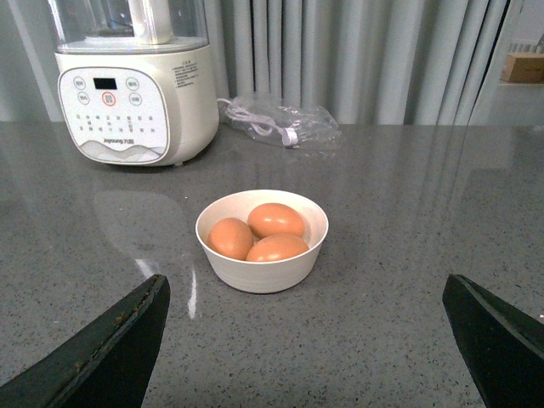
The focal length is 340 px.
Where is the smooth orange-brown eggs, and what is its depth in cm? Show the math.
Position in the image: (275, 219)
Edge pixels: (247, 220), (303, 219)
Apparent size = √((303 - 247)² + (220 - 219)²) = 56 px
Actual size ≈ 5.5 cm
Depth = focal length × actual size / apparent size = 340 × 5.5 / 56 = 33.4 cm
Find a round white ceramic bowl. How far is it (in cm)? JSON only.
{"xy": [263, 273], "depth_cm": 27.1}
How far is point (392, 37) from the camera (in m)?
0.641
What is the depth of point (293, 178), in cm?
49.0
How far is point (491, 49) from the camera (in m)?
0.623
